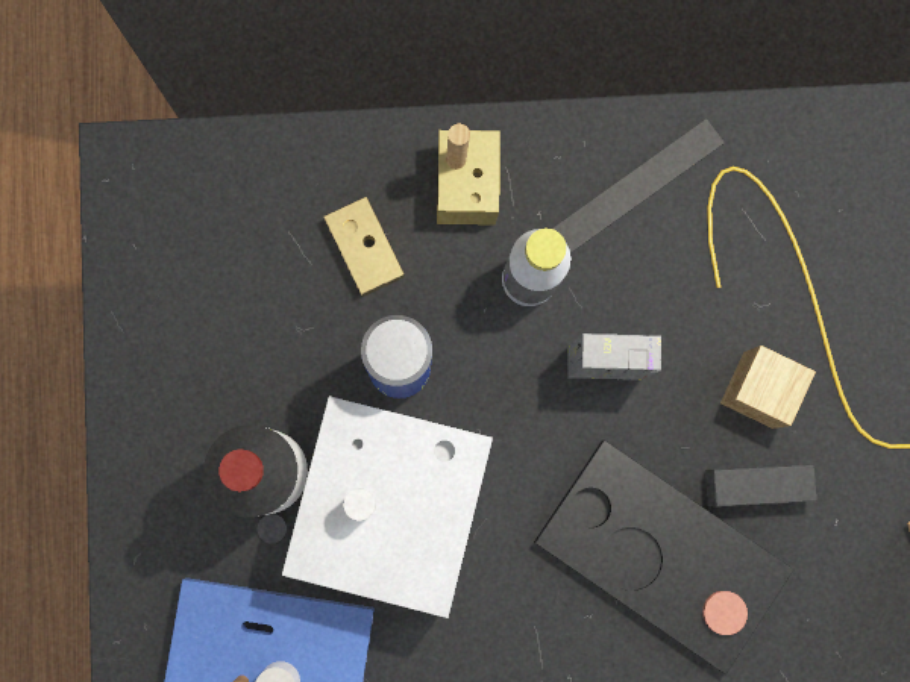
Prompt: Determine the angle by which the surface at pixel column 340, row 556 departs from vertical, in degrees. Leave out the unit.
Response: 90

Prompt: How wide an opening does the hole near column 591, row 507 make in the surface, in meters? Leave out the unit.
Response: 0.034

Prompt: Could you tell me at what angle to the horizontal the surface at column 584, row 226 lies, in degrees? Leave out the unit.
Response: 0

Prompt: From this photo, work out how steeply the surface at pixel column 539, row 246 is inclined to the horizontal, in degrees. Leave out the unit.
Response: 0

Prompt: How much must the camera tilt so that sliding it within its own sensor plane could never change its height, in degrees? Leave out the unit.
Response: 7

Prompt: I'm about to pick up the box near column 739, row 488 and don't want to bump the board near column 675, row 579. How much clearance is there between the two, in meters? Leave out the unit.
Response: 0.005

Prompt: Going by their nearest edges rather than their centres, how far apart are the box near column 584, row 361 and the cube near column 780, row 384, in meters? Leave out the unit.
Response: 0.071

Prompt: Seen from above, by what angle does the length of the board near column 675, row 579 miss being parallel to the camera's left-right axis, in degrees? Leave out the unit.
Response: 34

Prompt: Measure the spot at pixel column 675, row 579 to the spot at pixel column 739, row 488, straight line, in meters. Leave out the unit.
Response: 0.092

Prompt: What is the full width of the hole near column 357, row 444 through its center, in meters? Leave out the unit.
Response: 0.009

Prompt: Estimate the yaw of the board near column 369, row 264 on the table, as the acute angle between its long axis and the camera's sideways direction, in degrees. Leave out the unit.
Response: 64

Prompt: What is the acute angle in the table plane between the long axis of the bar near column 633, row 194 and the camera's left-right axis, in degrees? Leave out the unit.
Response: 36

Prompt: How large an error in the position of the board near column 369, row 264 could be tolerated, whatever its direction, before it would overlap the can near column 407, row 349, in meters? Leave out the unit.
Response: 0.042

